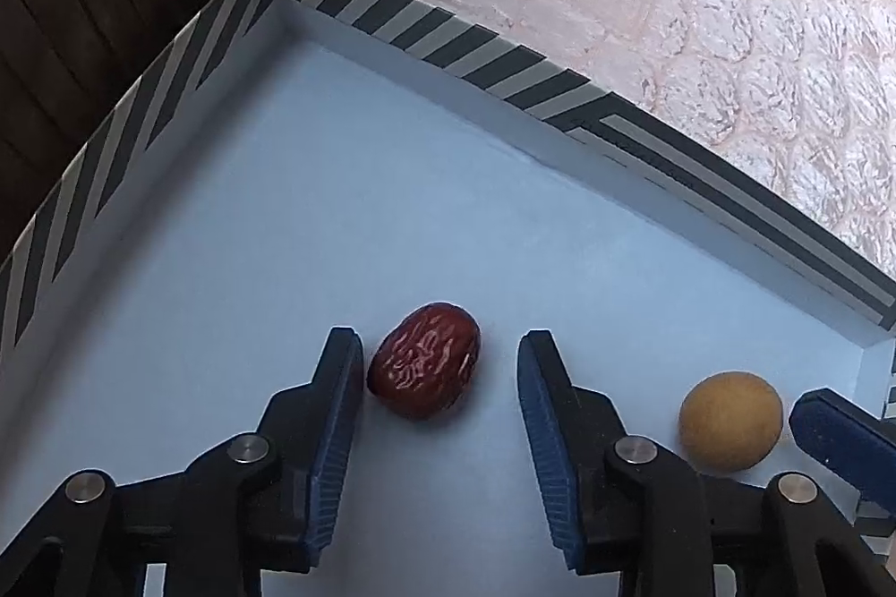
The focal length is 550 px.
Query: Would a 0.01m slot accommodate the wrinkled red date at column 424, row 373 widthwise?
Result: No.
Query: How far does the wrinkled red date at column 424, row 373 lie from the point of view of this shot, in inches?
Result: It's about 4.5in away.
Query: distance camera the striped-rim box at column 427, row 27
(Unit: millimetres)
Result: Its depth is about 133mm.
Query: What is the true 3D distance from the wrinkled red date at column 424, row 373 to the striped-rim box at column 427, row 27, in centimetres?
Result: Around 8.3cm, point to point.
